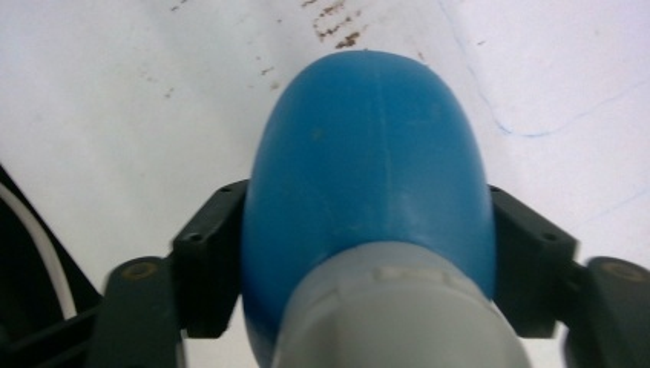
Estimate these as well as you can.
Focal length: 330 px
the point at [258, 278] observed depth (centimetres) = 7
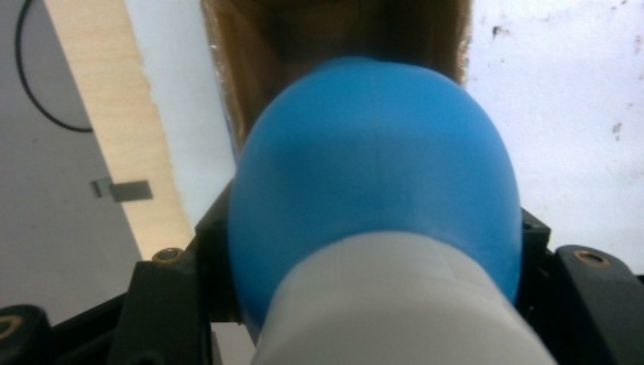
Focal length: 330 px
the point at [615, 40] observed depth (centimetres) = 27
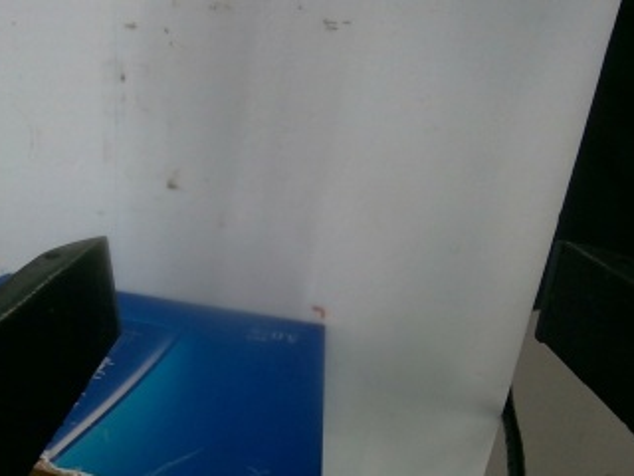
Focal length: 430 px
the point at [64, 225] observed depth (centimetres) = 30
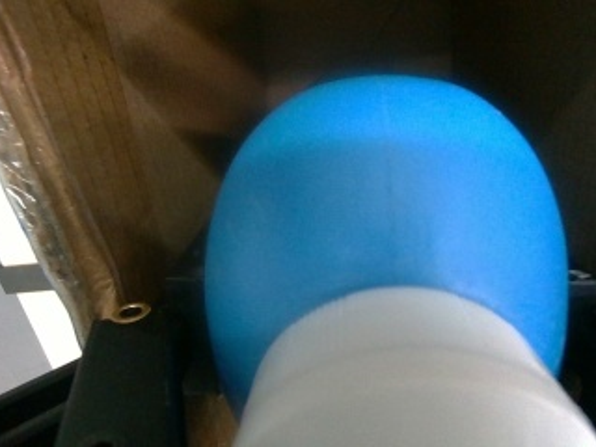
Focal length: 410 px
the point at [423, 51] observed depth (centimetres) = 18
